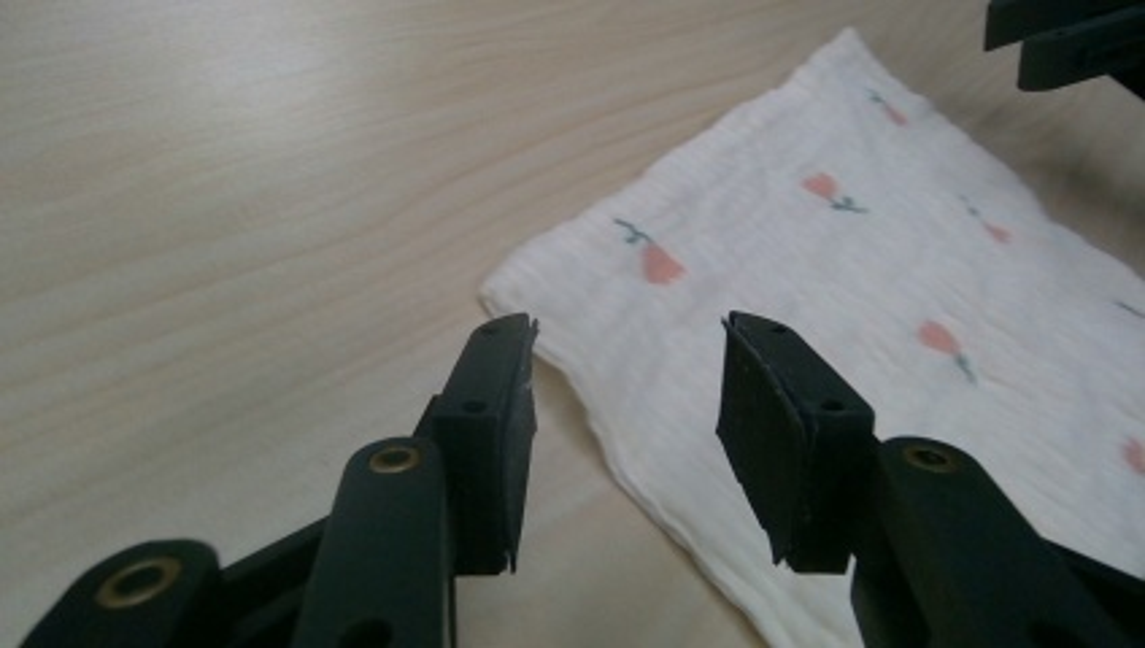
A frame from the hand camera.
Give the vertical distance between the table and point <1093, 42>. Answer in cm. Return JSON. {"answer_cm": 6.7}
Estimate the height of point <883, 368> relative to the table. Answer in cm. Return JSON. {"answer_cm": 0.0}
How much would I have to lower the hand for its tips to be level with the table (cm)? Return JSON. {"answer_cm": 5.1}
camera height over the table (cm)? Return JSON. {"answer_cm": 14.3}
